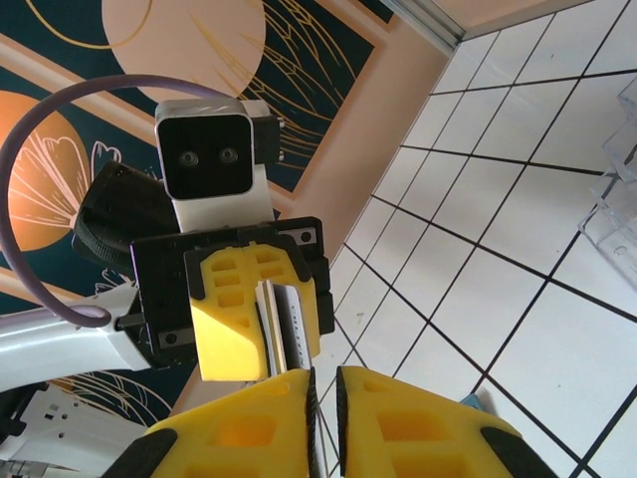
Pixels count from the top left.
The point at (504, 60) to the point at (282, 252), how far in inches? -> 20.3 inches
Quick one: the point at (459, 300) or the point at (449, 169), which is farther out from the camera? -> the point at (449, 169)
Depth of the point at (282, 252) minus depth of the point at (184, 414) in inches? -> 4.5 inches
Checking: how far is the point at (23, 113) from my camera right now in inches? -> 24.2 inches
The point at (431, 239) is how far from the camera in inches? -> 19.9 inches
